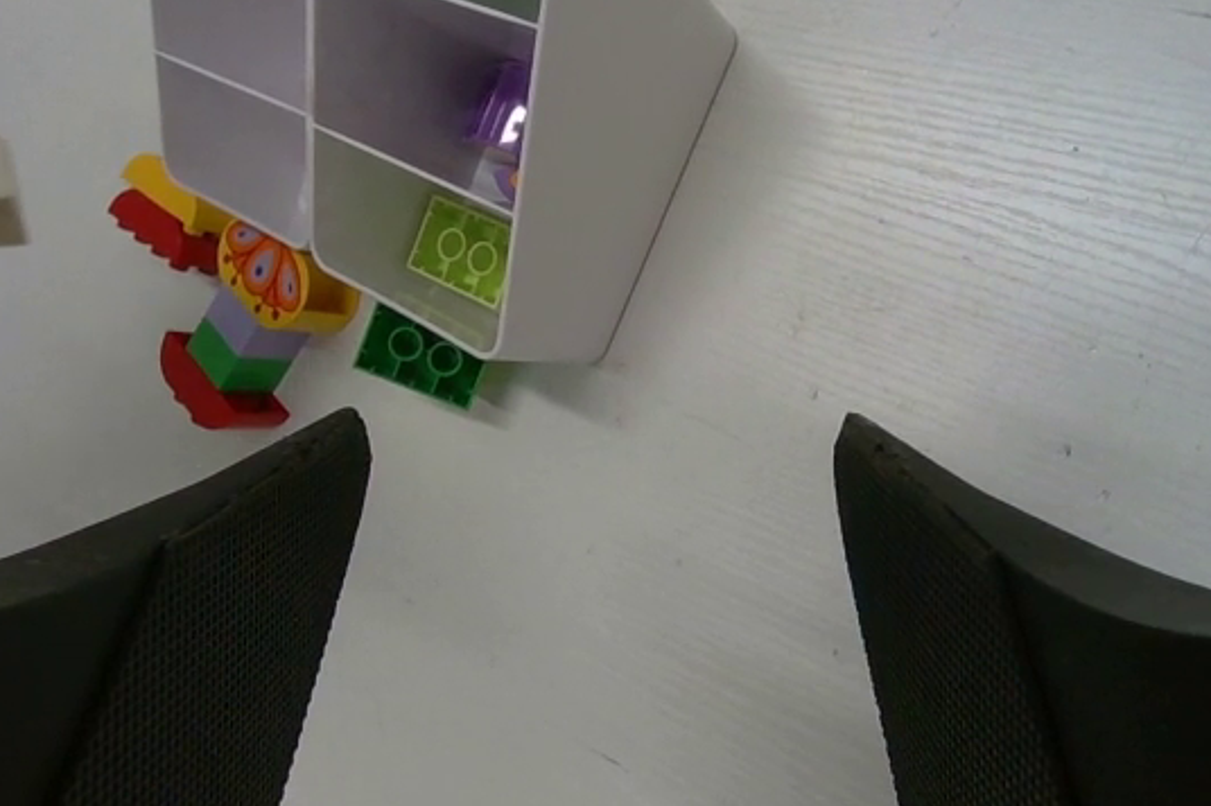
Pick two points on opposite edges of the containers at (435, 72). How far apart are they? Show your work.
Actual size ≈ 22.5 cm
Edges: (157, 72), (726, 72)
Size in pixels = 726 − 157 = 569 px
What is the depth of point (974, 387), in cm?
28.8
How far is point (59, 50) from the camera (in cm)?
52.7
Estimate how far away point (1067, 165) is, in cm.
28.1
